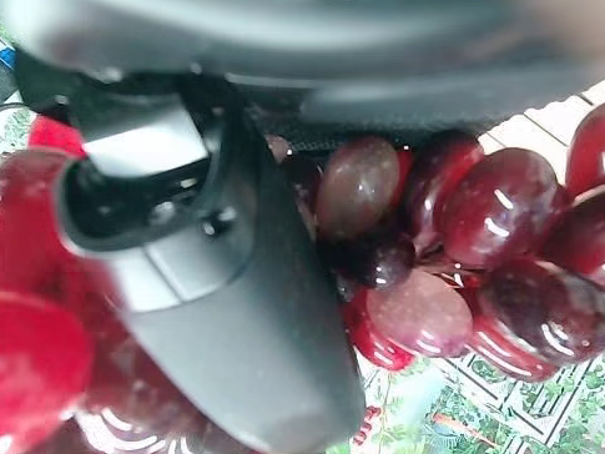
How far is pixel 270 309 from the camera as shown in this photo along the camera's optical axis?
6.2 centimetres

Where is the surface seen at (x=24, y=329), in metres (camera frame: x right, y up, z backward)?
(-0.048, -0.018, -0.068)

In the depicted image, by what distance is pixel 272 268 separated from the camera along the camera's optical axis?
6.2cm

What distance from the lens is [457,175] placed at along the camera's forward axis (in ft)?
0.299

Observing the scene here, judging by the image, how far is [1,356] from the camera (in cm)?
6.5

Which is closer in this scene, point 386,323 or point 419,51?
point 419,51

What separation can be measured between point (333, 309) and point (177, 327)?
0.034m

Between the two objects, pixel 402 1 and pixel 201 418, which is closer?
pixel 402 1

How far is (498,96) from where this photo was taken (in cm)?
6.6

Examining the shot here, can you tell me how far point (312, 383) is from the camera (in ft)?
0.240

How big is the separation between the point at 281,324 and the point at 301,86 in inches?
1.50

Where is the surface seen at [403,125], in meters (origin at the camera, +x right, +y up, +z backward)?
(0.022, 0.022, -0.084)

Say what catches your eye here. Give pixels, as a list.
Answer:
- grapes (512,240)

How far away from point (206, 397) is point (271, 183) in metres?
0.041

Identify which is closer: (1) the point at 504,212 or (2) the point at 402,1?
(2) the point at 402,1

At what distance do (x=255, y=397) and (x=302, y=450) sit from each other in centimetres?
2.3

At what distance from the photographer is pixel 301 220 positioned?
77mm

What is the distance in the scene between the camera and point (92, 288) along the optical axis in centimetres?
8.2
